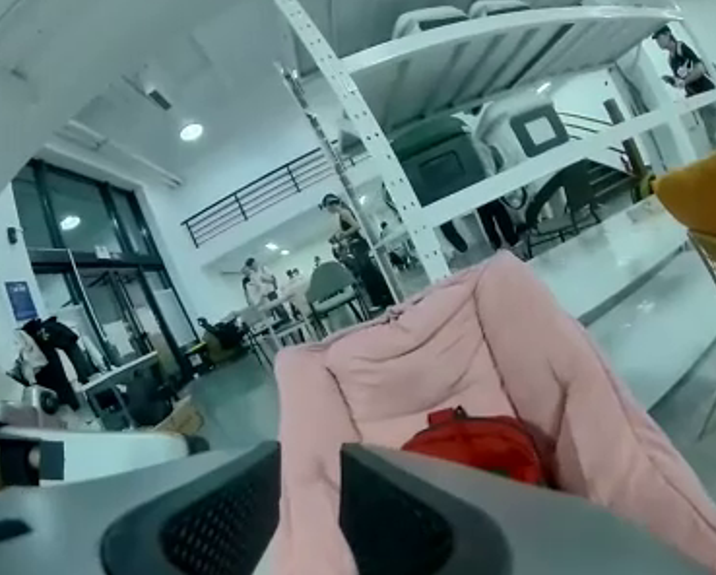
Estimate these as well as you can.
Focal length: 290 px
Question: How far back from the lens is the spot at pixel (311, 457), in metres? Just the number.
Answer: 0.52

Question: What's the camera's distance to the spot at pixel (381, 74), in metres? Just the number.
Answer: 0.72

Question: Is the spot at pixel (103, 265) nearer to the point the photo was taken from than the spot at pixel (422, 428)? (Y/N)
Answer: N

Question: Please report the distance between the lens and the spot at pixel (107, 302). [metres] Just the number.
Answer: 3.48

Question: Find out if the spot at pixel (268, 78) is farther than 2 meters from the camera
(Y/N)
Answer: Y

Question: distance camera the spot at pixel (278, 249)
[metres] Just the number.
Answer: 6.01

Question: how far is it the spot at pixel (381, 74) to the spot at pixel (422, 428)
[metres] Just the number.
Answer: 0.89

